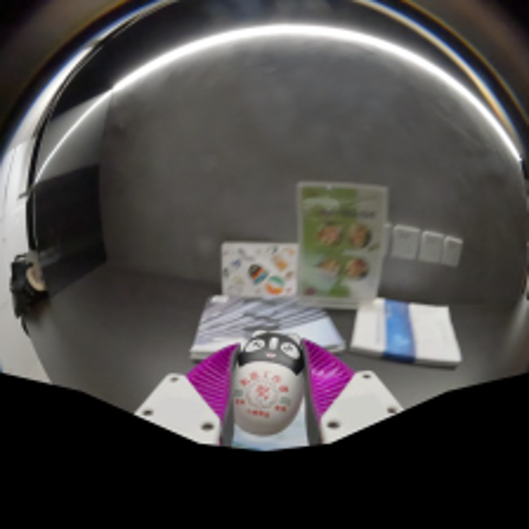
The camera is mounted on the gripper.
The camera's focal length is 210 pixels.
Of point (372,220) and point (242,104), point (242,104) is higher.
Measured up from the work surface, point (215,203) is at 259 millimetres.
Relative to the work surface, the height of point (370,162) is 400 millimetres.
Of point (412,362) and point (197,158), point (197,158) is higher.
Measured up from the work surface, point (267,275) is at 65 millimetres.
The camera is 307 millimetres above the work surface.
